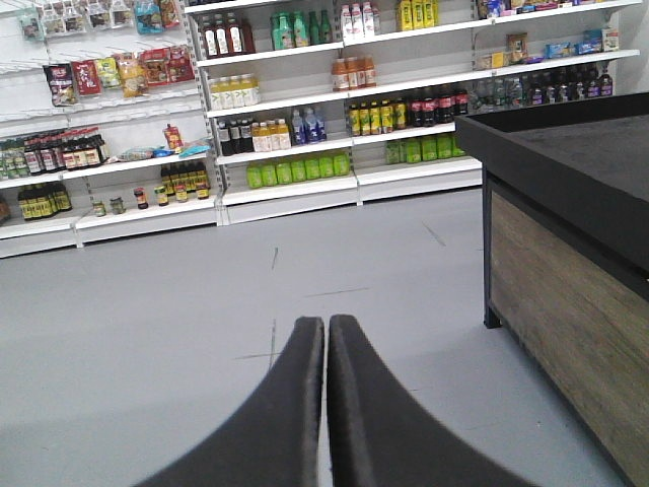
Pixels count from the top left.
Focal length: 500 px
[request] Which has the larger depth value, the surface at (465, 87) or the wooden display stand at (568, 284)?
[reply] The surface at (465, 87) is further away.
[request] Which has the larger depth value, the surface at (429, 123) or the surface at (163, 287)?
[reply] The surface at (429, 123) is further away.
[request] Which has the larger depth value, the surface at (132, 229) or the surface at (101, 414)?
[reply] The surface at (132, 229) is further away.
